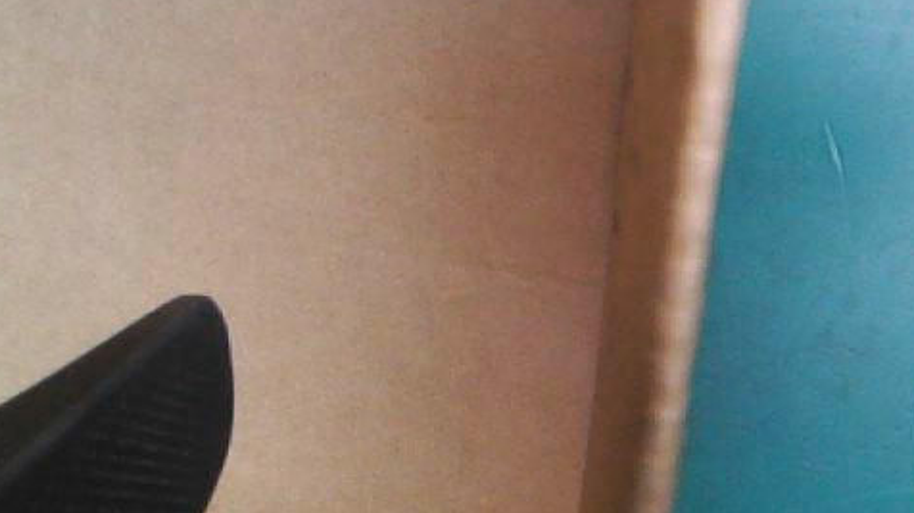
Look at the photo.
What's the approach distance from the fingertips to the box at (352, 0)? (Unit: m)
0.07 m
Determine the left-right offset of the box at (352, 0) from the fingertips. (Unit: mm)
43 mm to the left
